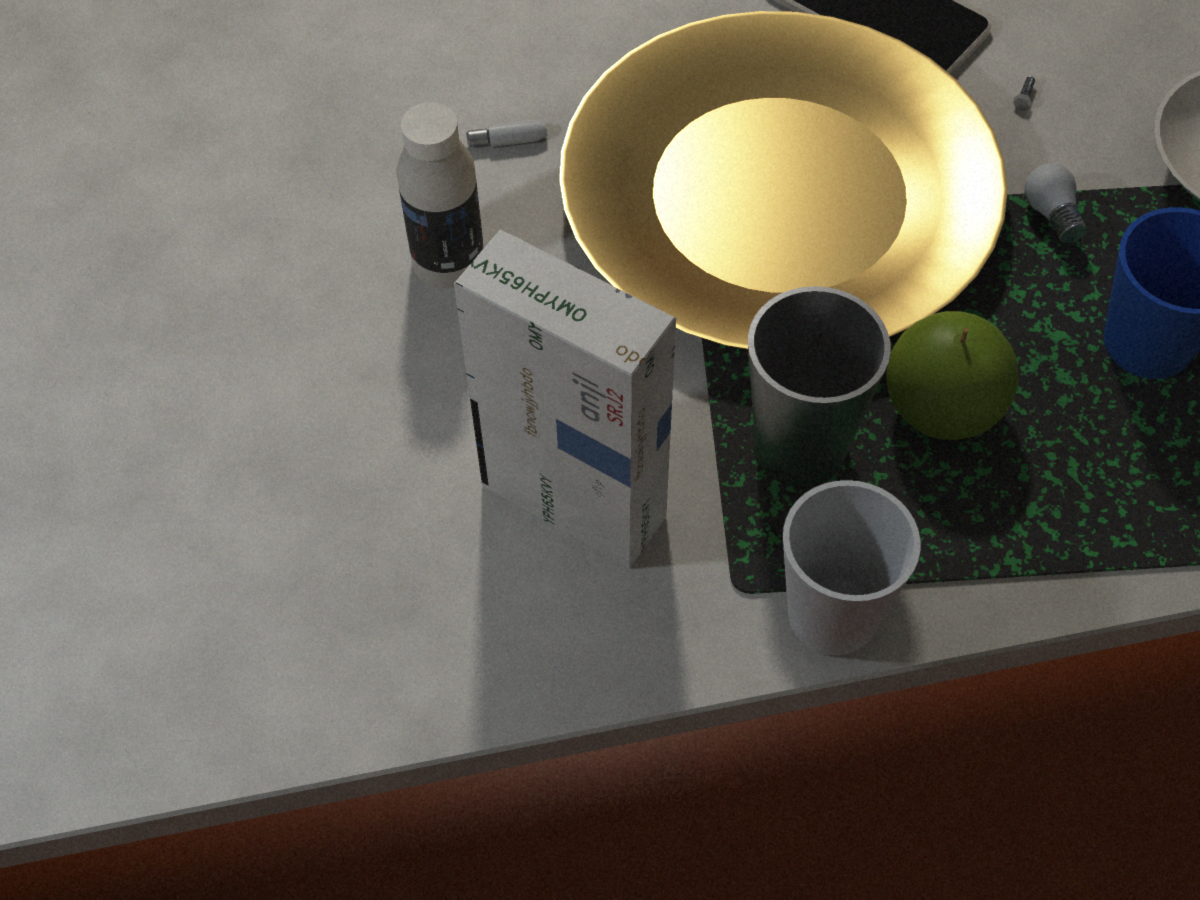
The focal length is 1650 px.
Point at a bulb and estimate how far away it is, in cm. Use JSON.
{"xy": [1056, 200], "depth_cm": 96.6}
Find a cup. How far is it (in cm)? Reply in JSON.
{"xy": [1168, 275], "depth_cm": 92.8}
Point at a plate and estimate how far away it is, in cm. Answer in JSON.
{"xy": [782, 172], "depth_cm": 100.4}
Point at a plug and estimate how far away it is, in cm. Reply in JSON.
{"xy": [508, 133], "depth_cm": 101.6}
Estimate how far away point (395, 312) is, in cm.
96.0
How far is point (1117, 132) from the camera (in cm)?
102.8
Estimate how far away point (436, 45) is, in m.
1.072
